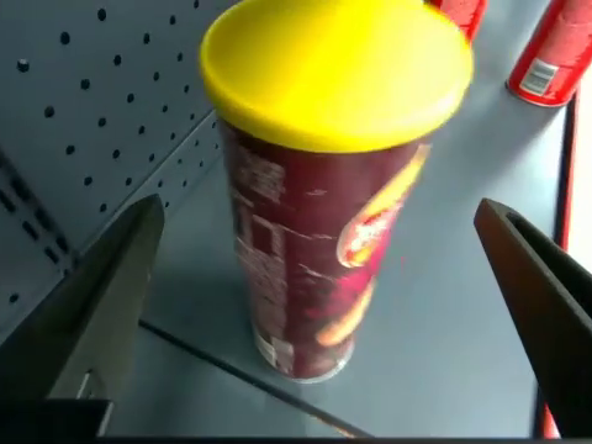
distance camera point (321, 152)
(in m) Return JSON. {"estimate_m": 0.098}
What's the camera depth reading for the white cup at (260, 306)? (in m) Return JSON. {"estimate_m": null}
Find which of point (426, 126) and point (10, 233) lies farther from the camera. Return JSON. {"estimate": "point (10, 233)"}
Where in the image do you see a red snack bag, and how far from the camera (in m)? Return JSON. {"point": null, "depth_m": null}
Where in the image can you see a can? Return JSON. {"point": [323, 222]}
